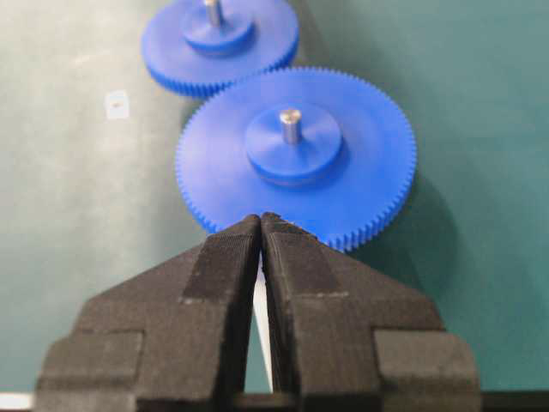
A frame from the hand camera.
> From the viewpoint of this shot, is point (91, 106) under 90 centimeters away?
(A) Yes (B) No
A
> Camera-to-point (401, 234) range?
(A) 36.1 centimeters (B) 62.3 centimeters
A
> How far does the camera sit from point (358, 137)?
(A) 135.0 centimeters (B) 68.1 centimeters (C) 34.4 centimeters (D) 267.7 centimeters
C
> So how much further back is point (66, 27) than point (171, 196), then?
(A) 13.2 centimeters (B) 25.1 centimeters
A
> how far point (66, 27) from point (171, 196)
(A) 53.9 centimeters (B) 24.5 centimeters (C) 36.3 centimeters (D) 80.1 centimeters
B
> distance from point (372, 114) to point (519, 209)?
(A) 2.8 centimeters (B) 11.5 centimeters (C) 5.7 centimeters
B
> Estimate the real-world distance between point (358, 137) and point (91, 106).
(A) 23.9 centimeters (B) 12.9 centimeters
A
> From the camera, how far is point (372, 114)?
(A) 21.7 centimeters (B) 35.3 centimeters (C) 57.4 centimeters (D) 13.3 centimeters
B
